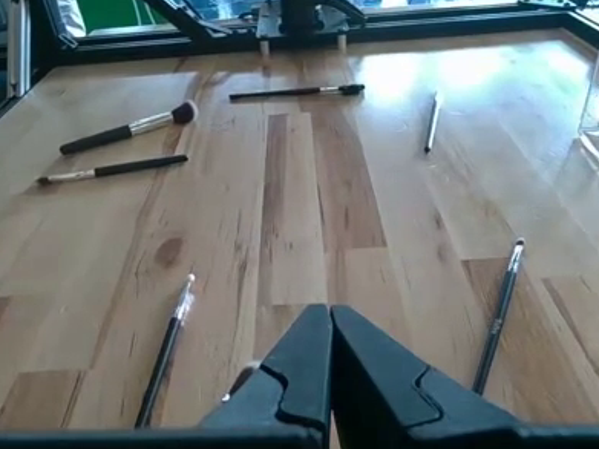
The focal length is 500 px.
[request] Farther one, the spot at (x=273, y=101) or the spot at (x=127, y=409)? Reply in plain English.
[reply] Between the spot at (x=273, y=101) and the spot at (x=127, y=409), the more distant from the lens is the spot at (x=273, y=101).
[request] Which has the lower depth value, the spot at (x=239, y=368) or the spot at (x=265, y=267)? Reply in plain English.
[reply] For the spot at (x=239, y=368) versus the spot at (x=265, y=267), closer to the camera is the spot at (x=239, y=368).
[request] I need to know: is the spot at (x=239, y=232) over 0.58 m from the camera? True or false?
[reply] false
[request] Which is farther away in this picture, the spot at (x=48, y=101) or the spot at (x=409, y=8)? Reply in plain English.
[reply] For the spot at (x=48, y=101) versus the spot at (x=409, y=8), the deeper object is the spot at (x=409, y=8).
[request] how far is it the spot at (x=239, y=368) to the spot at (x=239, y=232)
Report lengths in metres. Reply in plain English.
[reply] From the spot at (x=239, y=368) to the spot at (x=239, y=232) it is 0.12 m.
[request] Please estimate how far the spot at (x=273, y=101) lies from the spot at (x=265, y=267). Report lengths in metres. Reply in plain English.
[reply] Straight-line distance, the spot at (x=273, y=101) to the spot at (x=265, y=267): 0.28 m.
